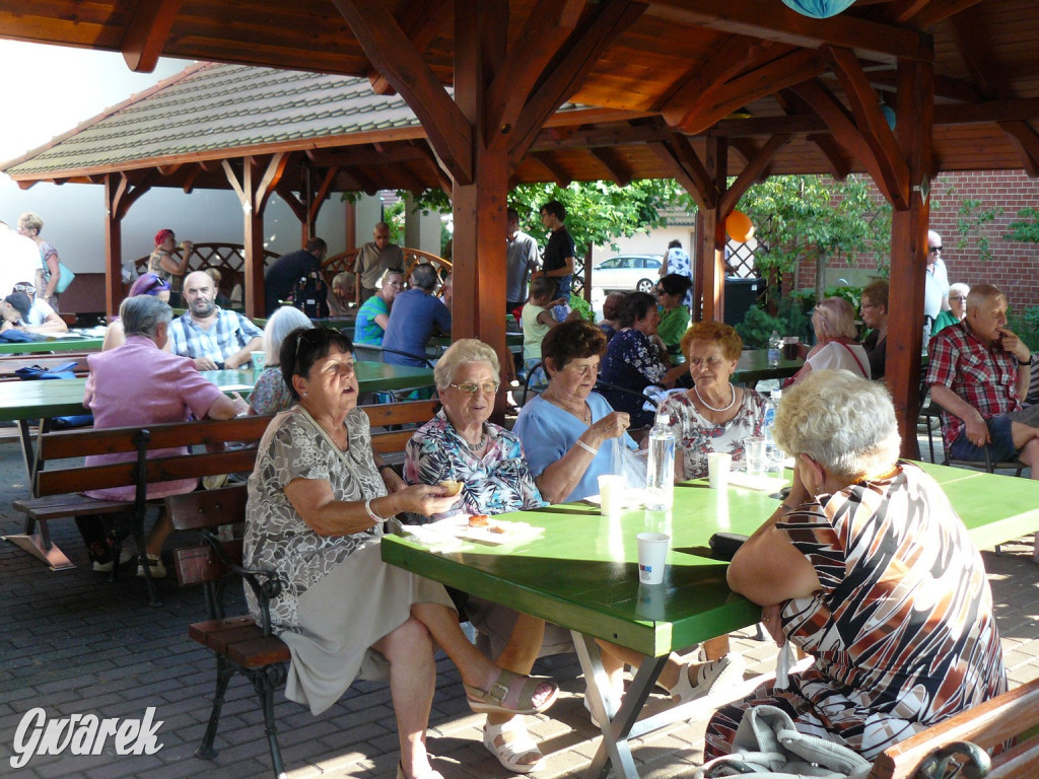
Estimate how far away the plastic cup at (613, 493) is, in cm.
316.6
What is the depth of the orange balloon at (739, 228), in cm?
1018.8
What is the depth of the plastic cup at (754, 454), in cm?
368.4
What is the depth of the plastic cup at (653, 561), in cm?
245.5
